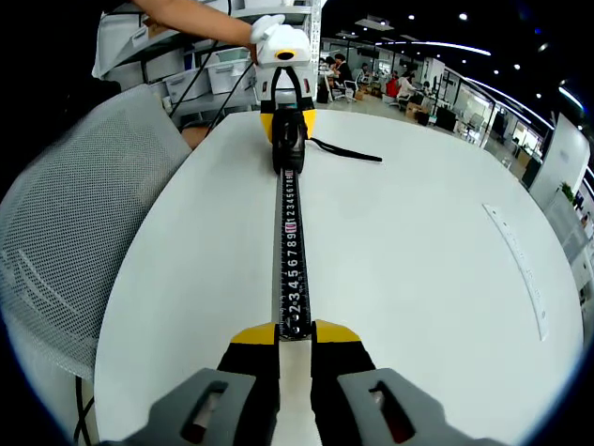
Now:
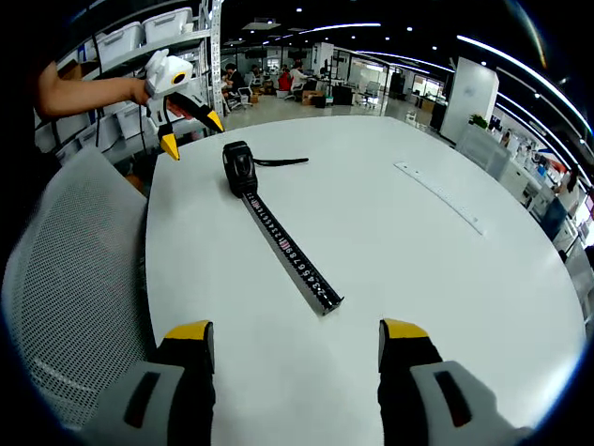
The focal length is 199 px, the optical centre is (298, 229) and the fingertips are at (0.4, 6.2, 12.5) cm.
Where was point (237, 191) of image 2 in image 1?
[278, 164]
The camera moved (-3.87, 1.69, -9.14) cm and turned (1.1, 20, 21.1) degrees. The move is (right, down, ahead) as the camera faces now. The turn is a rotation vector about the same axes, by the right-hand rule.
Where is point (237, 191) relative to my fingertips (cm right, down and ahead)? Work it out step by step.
Match in image 1: (278, 164)
Lens distortion: small
With the camera's turn undone = (278, 164) rotated by (-1.1, -20, -21.1) degrees = (179, 187)
Disparity in x = 179 - 237 = -58 px
Pixels from centre = 179 - 298 = -119 px
Depth = (focal length * move right - pixels from centre * move ahead) / disparity = (199 * (-3.87) - (-119) * (-9.14)) / (-58) = (-770.13 - 1087.66) / (-58) = -1857.79 / (-58) = 32.0 cm
Right of the camera: about -10.2 cm
Down from the camera: about -6.5 cm
From the fingertips = (right, down, depth) - fingertips = (-10.2, -6.5, 32.0) - (0.4, 6.2, 12.5) = (-10.6, -12.7, 19.5) cm
Is that point where the fingertips would close? no
